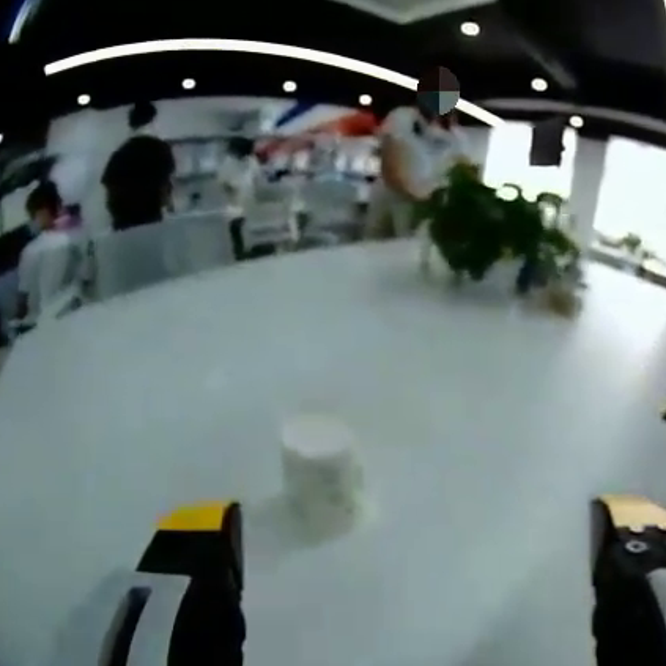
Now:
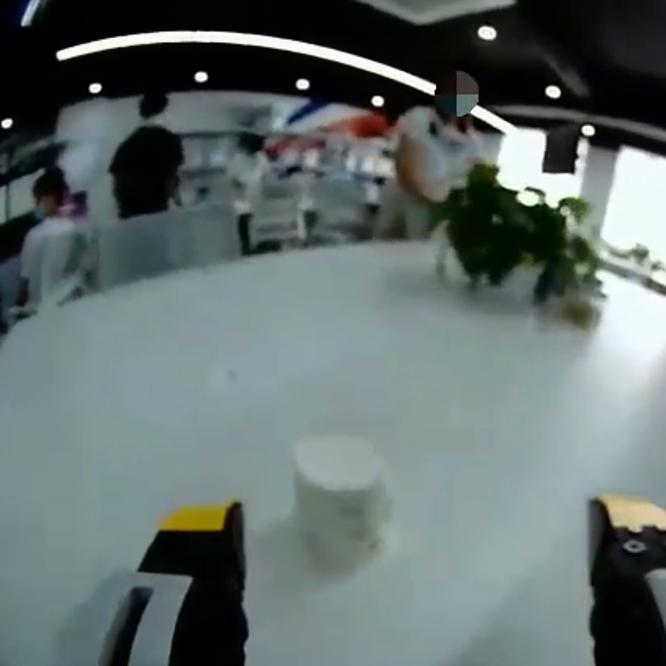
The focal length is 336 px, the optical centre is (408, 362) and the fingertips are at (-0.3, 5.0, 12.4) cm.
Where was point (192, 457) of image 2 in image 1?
[191, 452]
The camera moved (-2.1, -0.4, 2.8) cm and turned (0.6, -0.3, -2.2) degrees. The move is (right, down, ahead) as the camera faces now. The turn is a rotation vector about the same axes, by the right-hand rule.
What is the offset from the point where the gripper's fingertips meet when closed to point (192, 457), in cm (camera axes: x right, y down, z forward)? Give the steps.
Same point in image 1: (191, 452)
Lens distortion: too large to triangulate
Estimated depth ≈ 23.7 cm
Right of the camera ≈ -18.5 cm
Down from the camera ≈ 8.2 cm
From the fingertips = (right, down, depth) - fingertips = (-18.5, 8.2, 23.7) - (-0.3, 5.0, 12.4) = (-18.2, 3.2, 11.3) cm
Would closing now pinch that exact spot? no
